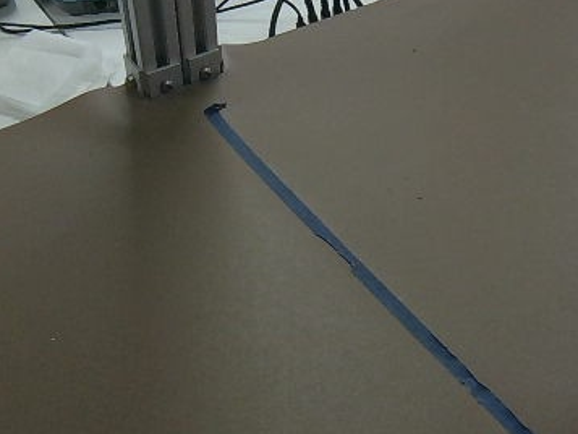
- farther target (the spot at [434, 370], the spot at [384, 165]): The spot at [384, 165]
- the spot at [93, 167] distance to camera: 52.2 cm
- the spot at [159, 0] depth from viewpoint: 52.2 cm
- the spot at [507, 276] camera distance: 45.9 cm
- closer one (the spot at [515, 235], the spot at [81, 67]): The spot at [515, 235]
